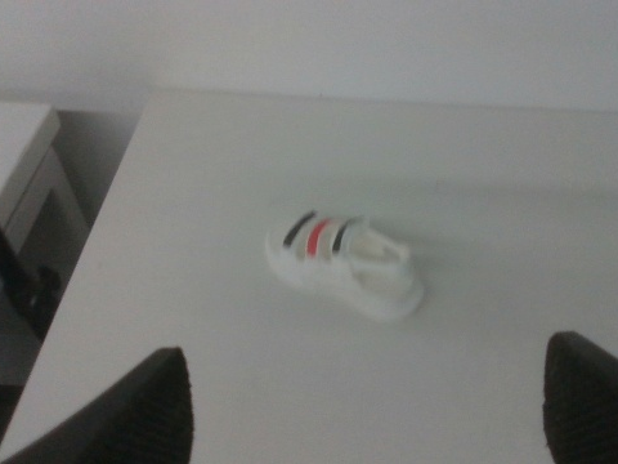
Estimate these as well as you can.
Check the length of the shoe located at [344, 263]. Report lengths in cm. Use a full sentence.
In real life, the shoe located at [344, 263] is about 11.3 centimeters long.
